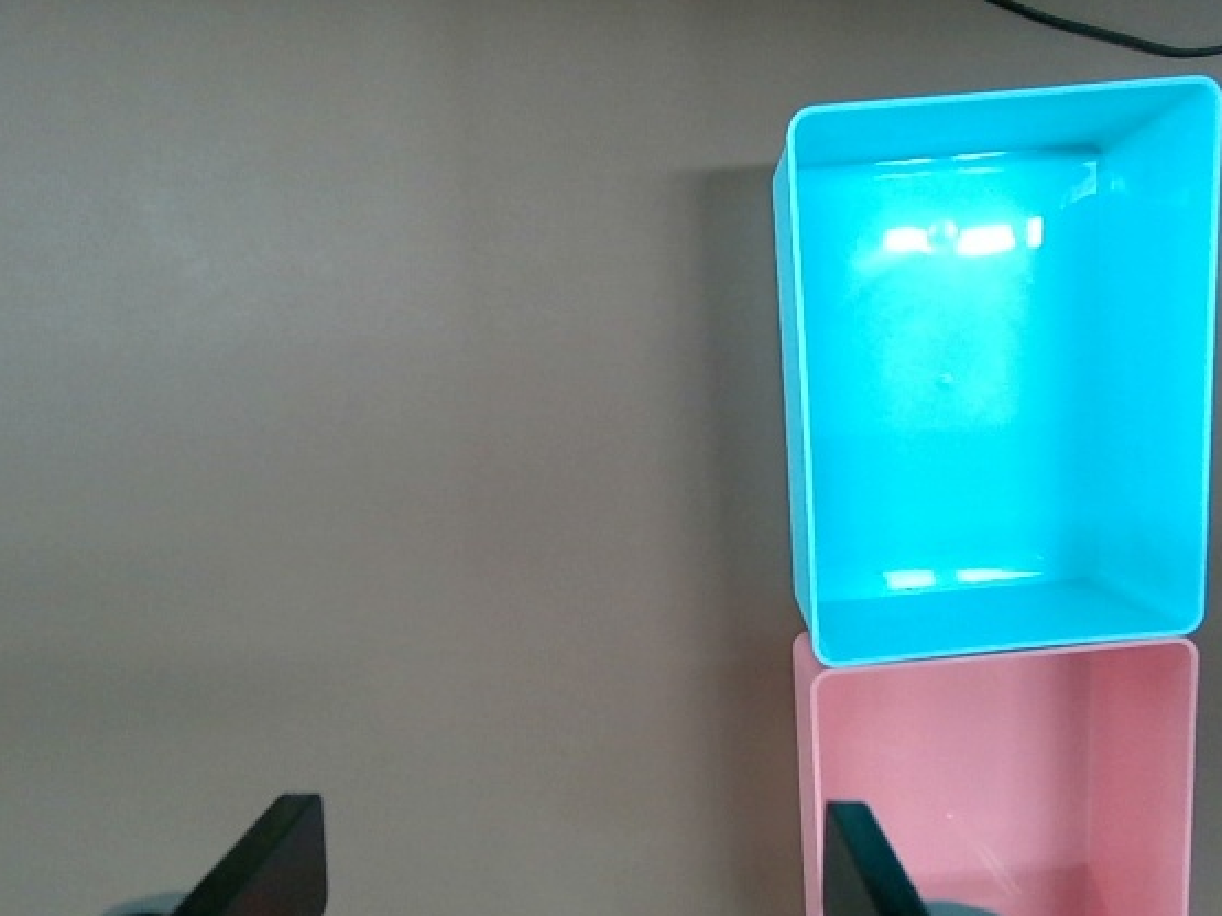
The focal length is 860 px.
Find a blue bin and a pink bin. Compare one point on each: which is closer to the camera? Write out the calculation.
Blue bin: pixel (996, 254), depth ≈ 57.4 cm
Pink bin: pixel (1024, 780), depth ≈ 63.7 cm
Comparison: 57.4 < 63.7
Closer to the camera: blue bin
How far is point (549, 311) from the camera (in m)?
0.573
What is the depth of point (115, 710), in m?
0.609
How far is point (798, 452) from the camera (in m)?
0.532
